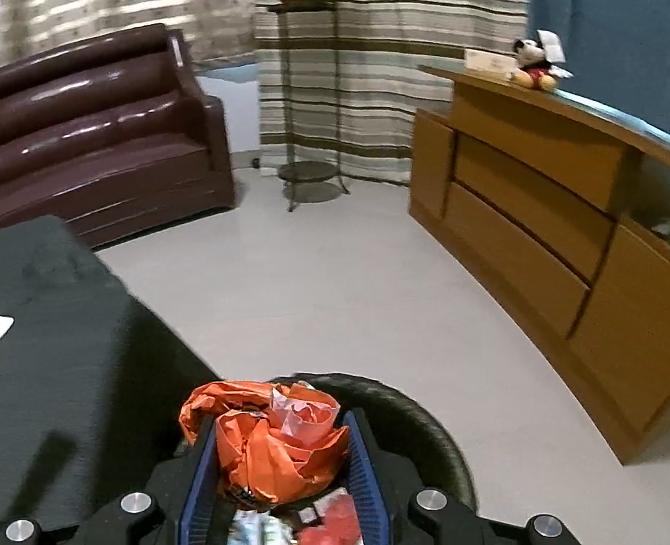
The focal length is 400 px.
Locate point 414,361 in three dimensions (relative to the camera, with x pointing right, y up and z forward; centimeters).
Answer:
(21.5, -22.9, 102.7)

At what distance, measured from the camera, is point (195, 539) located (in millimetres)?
63

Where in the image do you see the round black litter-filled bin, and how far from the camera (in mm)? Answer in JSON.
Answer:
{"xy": [433, 430], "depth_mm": 283}

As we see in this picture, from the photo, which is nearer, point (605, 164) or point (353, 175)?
point (605, 164)

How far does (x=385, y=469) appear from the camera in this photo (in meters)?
0.084

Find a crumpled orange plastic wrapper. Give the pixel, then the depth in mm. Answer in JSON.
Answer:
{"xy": [270, 443], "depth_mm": 96}

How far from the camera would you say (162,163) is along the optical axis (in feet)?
4.955

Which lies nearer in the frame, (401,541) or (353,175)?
(401,541)

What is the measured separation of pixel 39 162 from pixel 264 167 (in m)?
1.217

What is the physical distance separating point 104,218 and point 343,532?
1593 mm

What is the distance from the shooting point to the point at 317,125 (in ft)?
6.294

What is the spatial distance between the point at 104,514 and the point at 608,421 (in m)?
1.063

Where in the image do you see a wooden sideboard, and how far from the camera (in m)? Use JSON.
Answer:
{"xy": [569, 255], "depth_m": 0.876}

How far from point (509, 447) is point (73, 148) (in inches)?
82.26

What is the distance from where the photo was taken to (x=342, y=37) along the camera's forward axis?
169.2 cm

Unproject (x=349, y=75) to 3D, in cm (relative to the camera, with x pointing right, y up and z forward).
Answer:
(9.7, 95.9, 177.2)

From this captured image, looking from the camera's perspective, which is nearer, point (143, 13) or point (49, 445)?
point (49, 445)

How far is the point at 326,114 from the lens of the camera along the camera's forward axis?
1.872 metres

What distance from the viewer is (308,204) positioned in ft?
5.997

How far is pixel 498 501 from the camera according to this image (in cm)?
67.7
